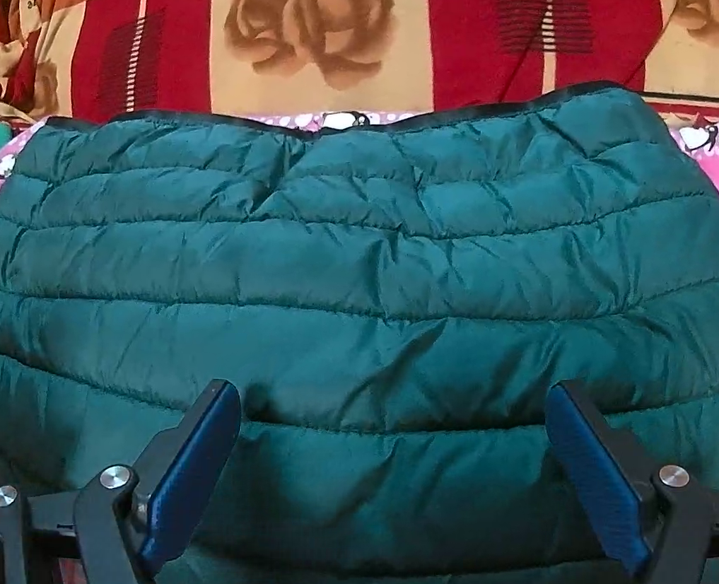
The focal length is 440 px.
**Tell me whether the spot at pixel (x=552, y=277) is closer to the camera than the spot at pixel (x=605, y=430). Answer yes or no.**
No.

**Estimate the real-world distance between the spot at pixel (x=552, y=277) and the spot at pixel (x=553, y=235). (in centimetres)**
2.3

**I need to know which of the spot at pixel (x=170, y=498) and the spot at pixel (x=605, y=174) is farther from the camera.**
spot at pixel (x=605, y=174)

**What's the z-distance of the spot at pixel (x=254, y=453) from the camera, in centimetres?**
12.7

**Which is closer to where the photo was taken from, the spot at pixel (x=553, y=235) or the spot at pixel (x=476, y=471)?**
spot at pixel (x=476, y=471)

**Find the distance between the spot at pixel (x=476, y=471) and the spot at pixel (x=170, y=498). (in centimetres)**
8.3

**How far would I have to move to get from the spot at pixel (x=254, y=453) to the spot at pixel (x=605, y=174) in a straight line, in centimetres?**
19.0

